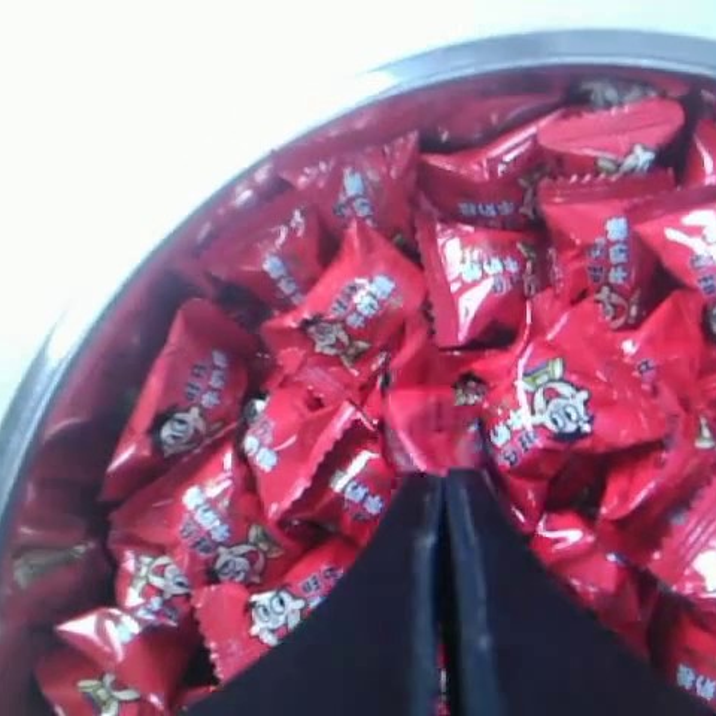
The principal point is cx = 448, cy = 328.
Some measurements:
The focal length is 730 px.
(1) With axes x right, y up, z forward, give the vector in millimetres that goes from the camera to the red candy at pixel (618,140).
Solution: (36, 39, 155)
